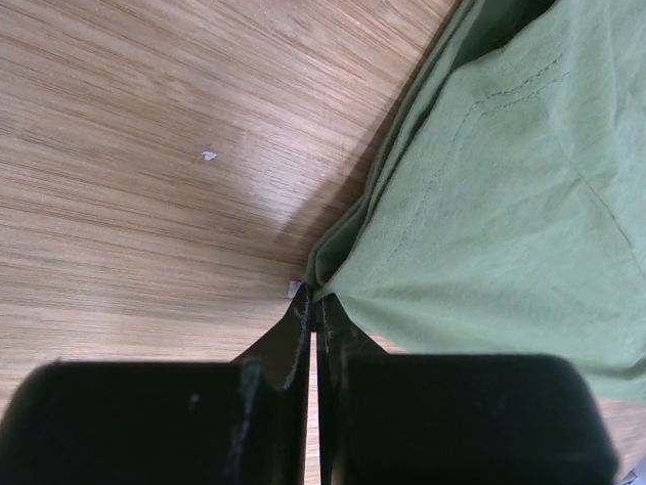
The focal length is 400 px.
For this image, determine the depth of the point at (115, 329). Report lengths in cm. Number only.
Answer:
12.6
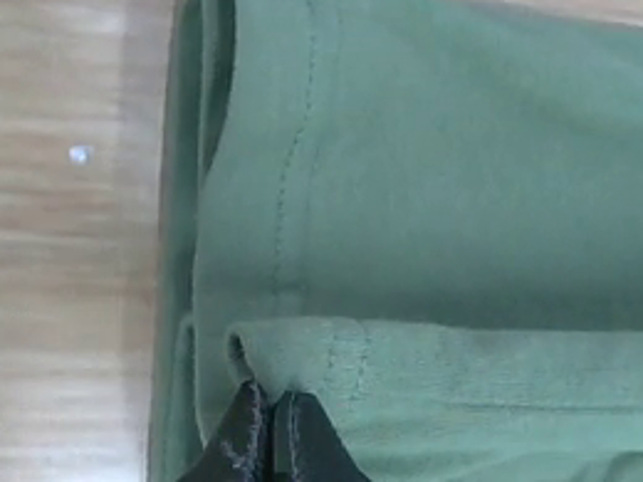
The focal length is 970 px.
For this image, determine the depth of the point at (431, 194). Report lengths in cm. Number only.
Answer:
22.5
